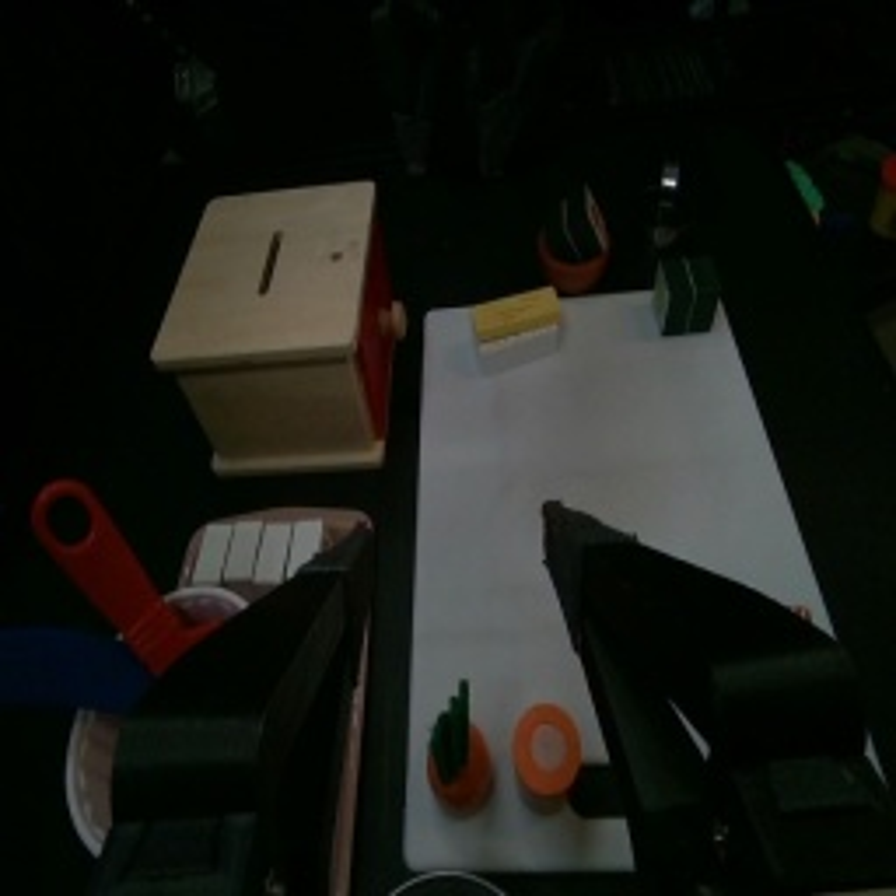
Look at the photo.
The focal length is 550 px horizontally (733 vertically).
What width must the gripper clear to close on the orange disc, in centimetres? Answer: 3.2 centimeters.
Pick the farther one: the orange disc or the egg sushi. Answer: The egg sushi.
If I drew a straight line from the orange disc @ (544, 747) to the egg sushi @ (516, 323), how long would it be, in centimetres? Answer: 22.4 centimeters.
